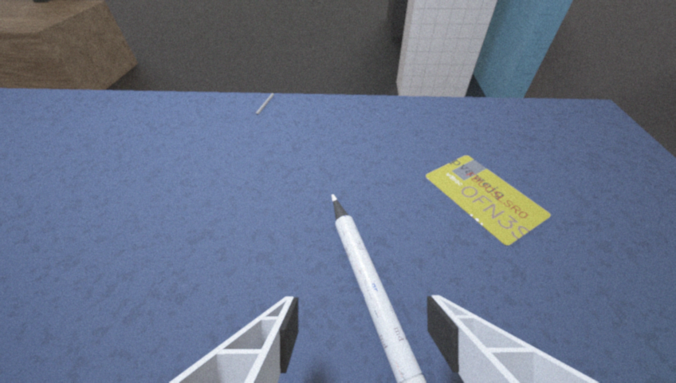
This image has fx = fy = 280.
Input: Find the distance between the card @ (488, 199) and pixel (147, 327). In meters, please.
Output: 0.259
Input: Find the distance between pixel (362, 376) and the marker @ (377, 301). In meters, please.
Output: 0.039
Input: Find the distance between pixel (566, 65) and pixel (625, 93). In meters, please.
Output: 0.376
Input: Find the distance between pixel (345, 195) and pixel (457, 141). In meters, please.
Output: 0.135
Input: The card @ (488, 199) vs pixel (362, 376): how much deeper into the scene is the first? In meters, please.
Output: 0.082
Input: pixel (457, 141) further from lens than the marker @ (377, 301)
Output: Yes.
